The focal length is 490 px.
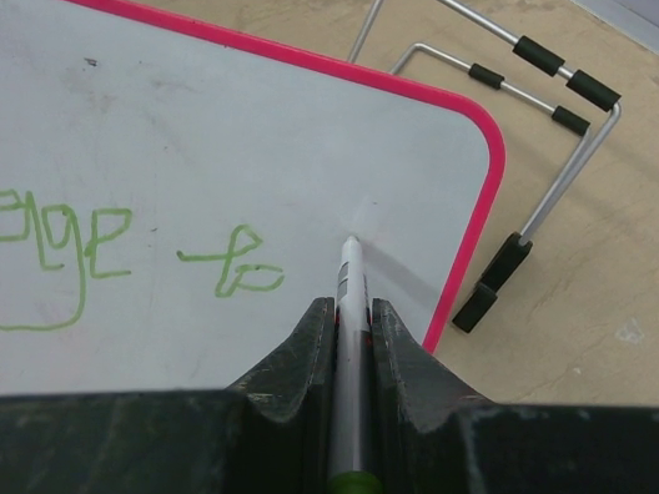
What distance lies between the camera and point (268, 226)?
0.670 feet

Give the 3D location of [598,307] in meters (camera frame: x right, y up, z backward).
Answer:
(0.171, -0.039, -0.301)

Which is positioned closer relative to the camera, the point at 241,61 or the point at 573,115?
the point at 241,61

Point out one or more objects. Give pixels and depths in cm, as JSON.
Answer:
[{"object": "pen", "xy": [347, 282], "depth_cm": 15.8}, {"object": "green writing", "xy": [75, 237], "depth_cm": 22.0}]

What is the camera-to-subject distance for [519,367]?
0.30 m

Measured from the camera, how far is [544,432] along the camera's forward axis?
32 millimetres

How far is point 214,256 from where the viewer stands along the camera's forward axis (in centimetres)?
21.3

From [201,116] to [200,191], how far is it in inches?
1.18

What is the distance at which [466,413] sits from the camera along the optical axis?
37mm

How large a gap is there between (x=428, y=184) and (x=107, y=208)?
0.440ft

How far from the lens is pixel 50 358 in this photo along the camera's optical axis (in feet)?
0.81

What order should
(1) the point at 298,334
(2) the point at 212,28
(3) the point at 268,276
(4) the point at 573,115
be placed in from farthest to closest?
(4) the point at 573,115
(3) the point at 268,276
(2) the point at 212,28
(1) the point at 298,334

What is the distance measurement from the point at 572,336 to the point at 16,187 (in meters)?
0.31

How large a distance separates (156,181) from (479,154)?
0.13 m

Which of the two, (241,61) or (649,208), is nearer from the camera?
(241,61)

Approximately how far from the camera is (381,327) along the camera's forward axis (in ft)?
0.39

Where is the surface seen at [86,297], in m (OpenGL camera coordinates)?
(-0.111, -0.023, -0.231)

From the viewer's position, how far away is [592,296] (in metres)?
0.30
